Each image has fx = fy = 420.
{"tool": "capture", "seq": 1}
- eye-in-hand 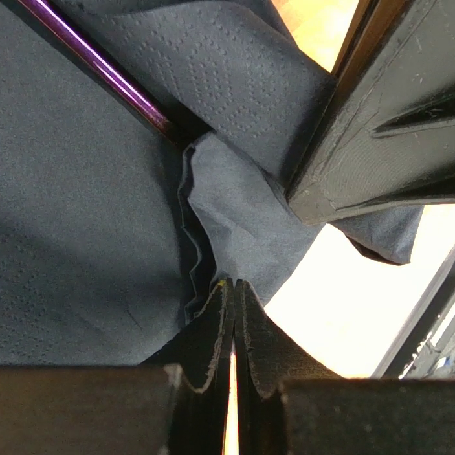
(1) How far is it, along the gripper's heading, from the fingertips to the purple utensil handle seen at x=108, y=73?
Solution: 14 mm
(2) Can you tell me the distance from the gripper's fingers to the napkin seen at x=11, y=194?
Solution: 78 mm
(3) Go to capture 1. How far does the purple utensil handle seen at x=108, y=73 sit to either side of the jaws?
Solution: 30 mm left
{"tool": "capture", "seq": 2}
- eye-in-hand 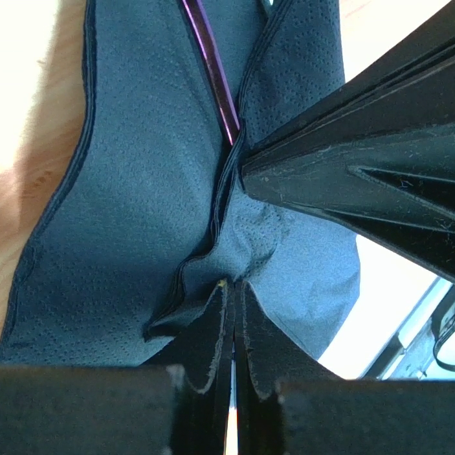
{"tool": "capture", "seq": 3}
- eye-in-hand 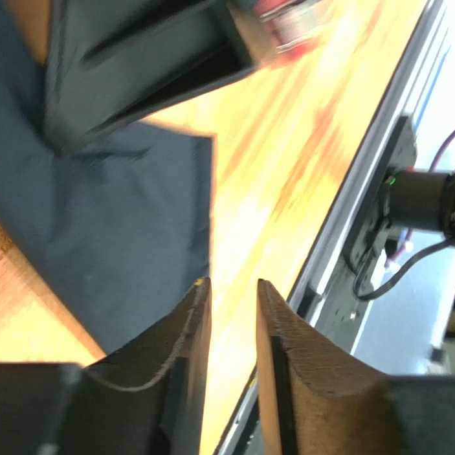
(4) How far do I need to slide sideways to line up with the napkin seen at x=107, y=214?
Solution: 57 mm left
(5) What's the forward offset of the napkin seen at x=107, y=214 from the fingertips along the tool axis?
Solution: 46 mm
